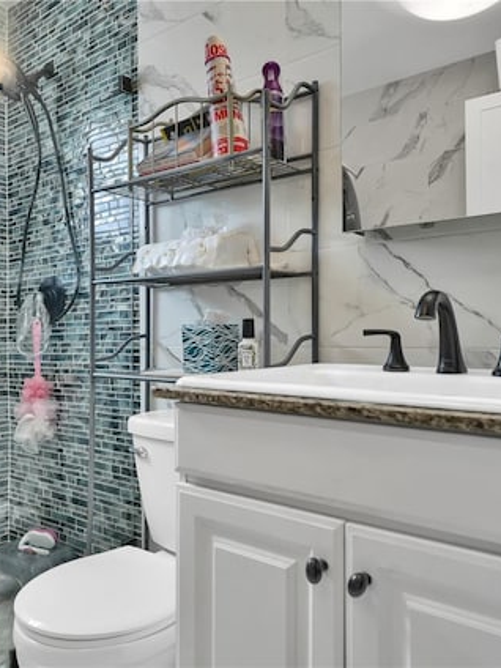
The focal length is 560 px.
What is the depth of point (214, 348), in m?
1.553
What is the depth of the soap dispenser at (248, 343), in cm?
146.1
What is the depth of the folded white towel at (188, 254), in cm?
154.8
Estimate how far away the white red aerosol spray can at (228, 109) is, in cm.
151.5
